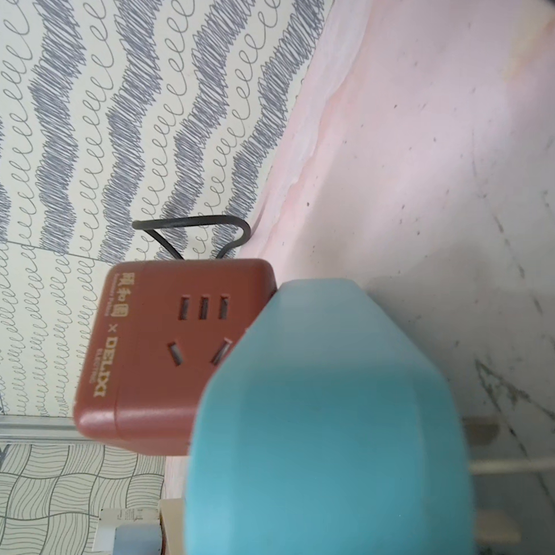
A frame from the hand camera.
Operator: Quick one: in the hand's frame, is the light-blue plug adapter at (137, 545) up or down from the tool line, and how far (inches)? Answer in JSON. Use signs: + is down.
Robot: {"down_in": 11}
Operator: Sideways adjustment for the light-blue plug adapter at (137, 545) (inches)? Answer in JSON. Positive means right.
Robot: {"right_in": -7}
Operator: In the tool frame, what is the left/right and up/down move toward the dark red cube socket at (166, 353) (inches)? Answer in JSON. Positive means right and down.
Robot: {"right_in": -2, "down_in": -1}
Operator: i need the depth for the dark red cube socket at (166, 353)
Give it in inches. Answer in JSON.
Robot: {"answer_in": 4}
